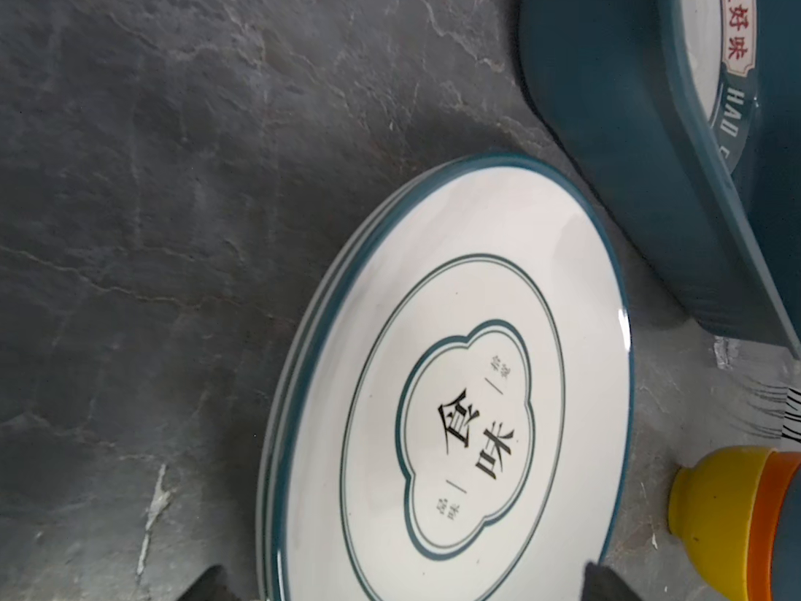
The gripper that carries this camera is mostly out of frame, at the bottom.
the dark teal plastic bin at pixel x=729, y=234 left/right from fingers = 150 mm to the right
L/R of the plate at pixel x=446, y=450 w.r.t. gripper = right
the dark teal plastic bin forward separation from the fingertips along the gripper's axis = 153 mm
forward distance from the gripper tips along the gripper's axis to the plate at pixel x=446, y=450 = 81 mm
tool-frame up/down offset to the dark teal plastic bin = 15 mm up
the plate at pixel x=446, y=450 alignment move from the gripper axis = 15 mm to the right, 40 mm down
